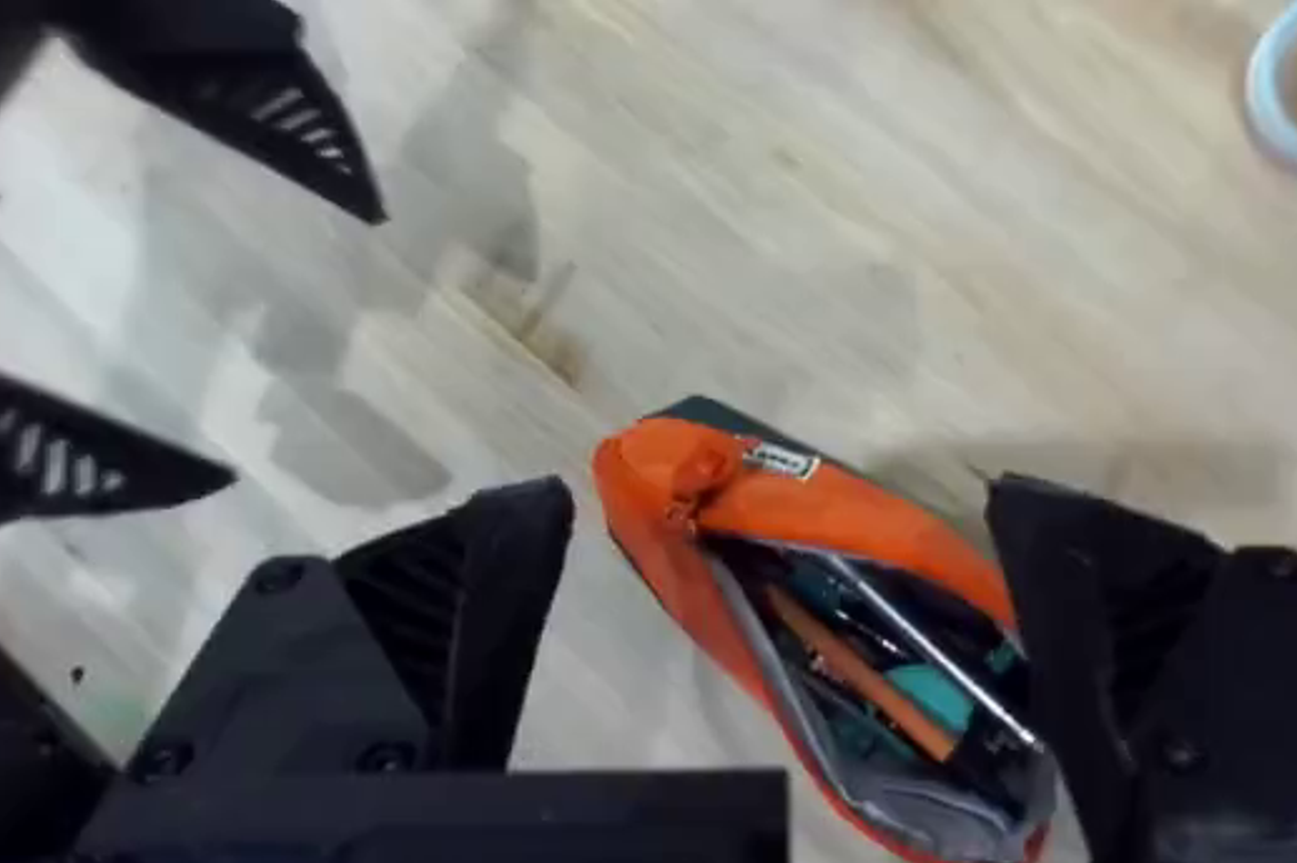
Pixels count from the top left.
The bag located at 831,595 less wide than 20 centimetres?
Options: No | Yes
Yes
